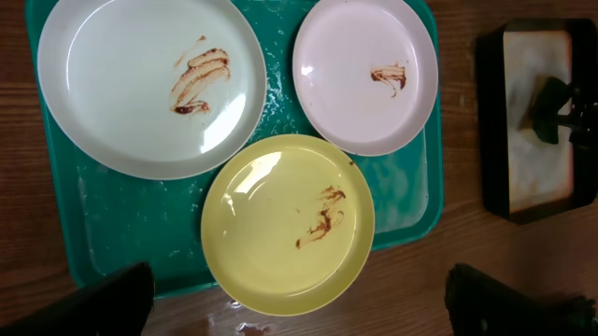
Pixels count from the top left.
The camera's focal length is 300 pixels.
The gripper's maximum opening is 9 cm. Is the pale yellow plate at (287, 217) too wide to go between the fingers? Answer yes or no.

Yes

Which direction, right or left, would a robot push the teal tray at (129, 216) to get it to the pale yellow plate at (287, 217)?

right

